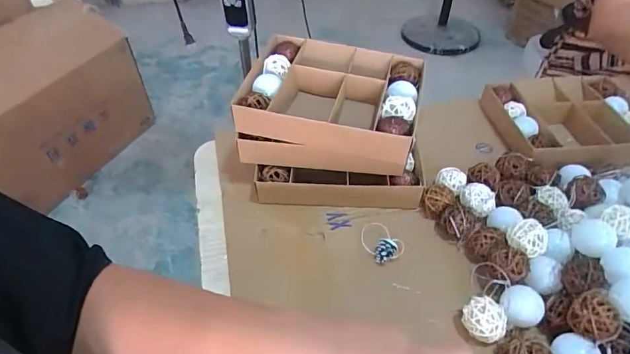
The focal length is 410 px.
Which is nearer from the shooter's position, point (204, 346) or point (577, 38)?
point (204, 346)

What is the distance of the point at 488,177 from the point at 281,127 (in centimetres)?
26.6

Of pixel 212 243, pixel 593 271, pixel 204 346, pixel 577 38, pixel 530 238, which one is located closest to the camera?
pixel 204 346

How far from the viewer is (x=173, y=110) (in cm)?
188.2

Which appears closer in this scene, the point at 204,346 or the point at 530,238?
the point at 204,346

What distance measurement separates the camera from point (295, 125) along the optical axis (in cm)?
45.6

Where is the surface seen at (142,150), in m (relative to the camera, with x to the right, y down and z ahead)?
(-0.690, -0.107, 1.634)

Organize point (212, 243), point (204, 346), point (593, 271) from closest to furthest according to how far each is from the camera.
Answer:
point (204, 346) < point (593, 271) < point (212, 243)

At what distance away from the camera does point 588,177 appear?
0.50 metres

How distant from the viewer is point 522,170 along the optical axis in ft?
1.74

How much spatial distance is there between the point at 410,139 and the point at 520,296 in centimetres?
18.6

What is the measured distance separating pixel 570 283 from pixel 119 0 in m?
2.83

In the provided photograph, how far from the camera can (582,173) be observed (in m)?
0.51

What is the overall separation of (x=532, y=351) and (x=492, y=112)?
37.5cm

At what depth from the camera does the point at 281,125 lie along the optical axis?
18.16 inches

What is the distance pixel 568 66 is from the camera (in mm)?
955

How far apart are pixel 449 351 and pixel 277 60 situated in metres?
0.38

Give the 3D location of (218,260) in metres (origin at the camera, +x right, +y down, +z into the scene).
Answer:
(-0.112, 0.097, 0.475)

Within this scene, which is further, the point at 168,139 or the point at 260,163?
the point at 168,139

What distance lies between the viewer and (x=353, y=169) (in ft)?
1.63

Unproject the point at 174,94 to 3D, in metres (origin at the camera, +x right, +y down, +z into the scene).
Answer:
(-0.675, -0.397, 1.969)

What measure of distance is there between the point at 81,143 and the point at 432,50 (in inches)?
67.83

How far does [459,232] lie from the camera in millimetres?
470
